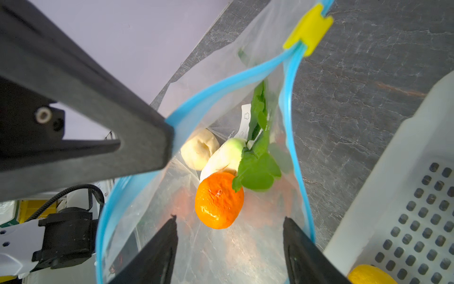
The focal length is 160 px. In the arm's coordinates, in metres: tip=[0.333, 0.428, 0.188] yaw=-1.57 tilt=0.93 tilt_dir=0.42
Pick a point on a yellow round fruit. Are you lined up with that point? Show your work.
Yellow round fruit: at (366, 274)
Spot straight below the gripper: (283, 211)
Offset right in the picture ≈ 0.080 m
Offset up in the picture ≈ -0.050 m
Picture right, in the arm's axes = (cos(yaw), sin(yaw)) = (cos(-1.57), sin(-1.57)) = (0.001, -1.000)
Picture up, in the arm's axes = (-sin(yaw), cos(yaw)) = (1.000, 0.001)
Move = offset right · picture right + offset up · picture up = 0.080 · (0.001, -1.000) + (-0.050) · (1.000, 0.001) = (-0.050, -0.080) m
Target = tip + move = (0.333, 0.428) + (-0.050, -0.080) = (0.283, 0.348) m
Distance to move = √((-0.050)² + (-0.080)²) = 0.094 m
Lined up (within 0.02 m)? 0.094 ≥ 0.02, so no
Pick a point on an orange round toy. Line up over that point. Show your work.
Orange round toy: at (218, 201)
Spot straight below the gripper: (283, 211)
Offset right in the picture ≈ -0.050 m
Offset up in the picture ≈ 0.013 m
Picture right, in the arm's axes = (cos(yaw), sin(yaw)) = (cos(-1.57), sin(-1.57)) = (0.001, -1.000)
Picture up, in the arm's axes = (-sin(yaw), cos(yaw)) = (1.000, 0.001)
Move = offset right · picture right + offset up · picture up = -0.050 · (0.001, -1.000) + 0.013 · (1.000, 0.001) = (0.013, 0.050) m
Target = tip + move = (0.333, 0.428) + (0.013, 0.050) = (0.346, 0.478) m
Distance to move = √(0.013² + 0.050²) = 0.052 m
Lined up to begin with (within 0.02 m)? 0.052 ≥ 0.02, so no
